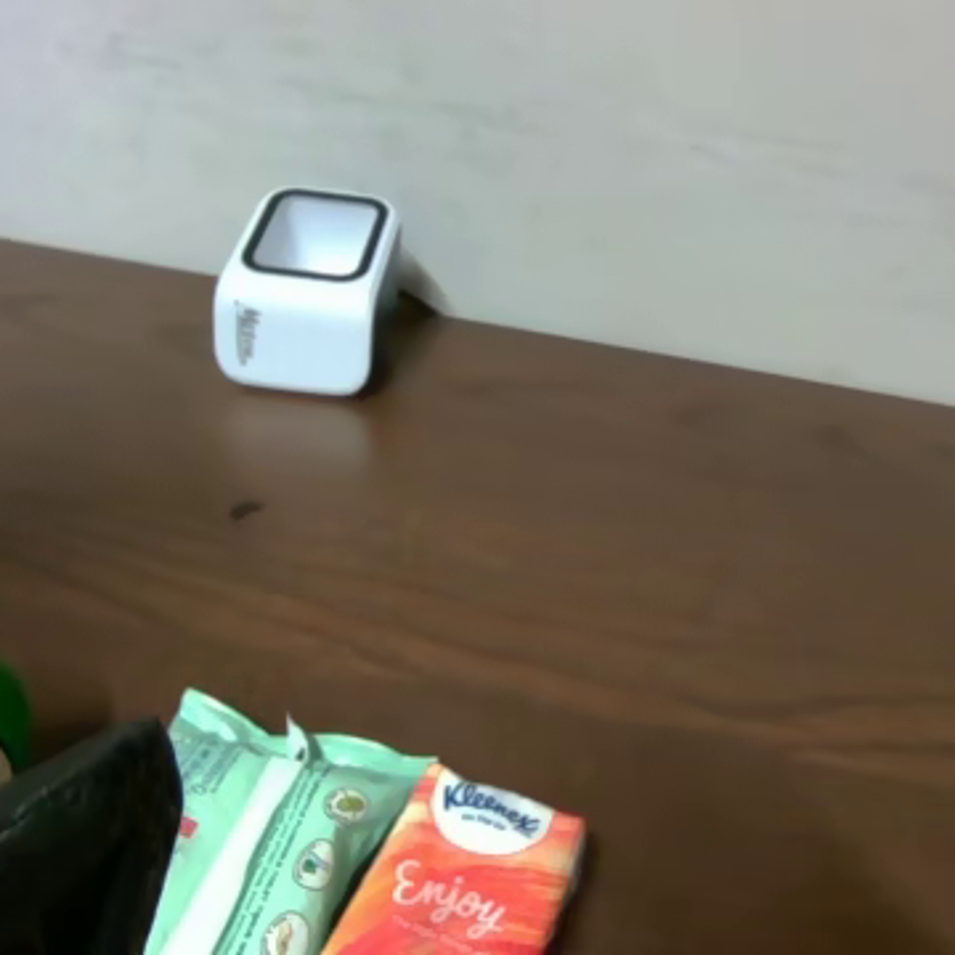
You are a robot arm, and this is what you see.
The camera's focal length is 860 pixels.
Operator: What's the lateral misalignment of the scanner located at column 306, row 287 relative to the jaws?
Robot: Left 16.1cm.
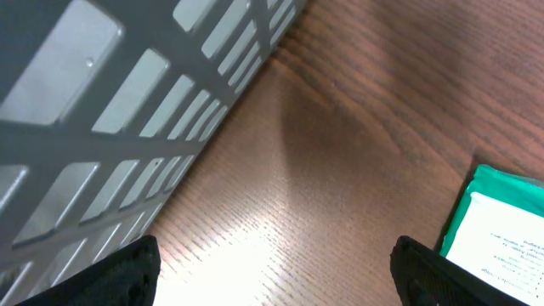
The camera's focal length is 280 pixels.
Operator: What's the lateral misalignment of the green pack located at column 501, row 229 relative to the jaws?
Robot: Right 15.2cm.
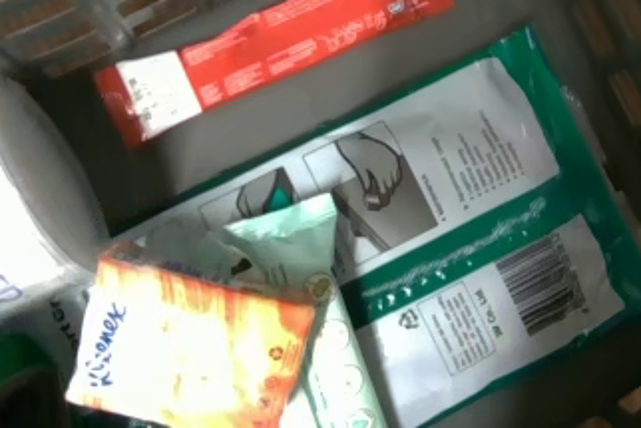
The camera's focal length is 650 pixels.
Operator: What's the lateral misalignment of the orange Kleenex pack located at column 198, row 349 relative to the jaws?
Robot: Left 4.9cm.
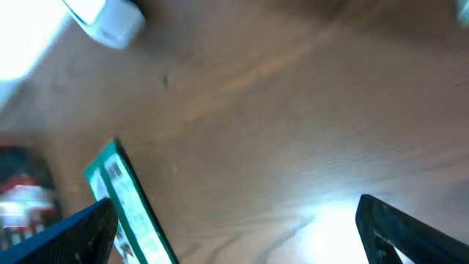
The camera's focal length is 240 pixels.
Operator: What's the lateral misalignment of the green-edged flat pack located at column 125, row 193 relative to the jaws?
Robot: Left 20.0cm.
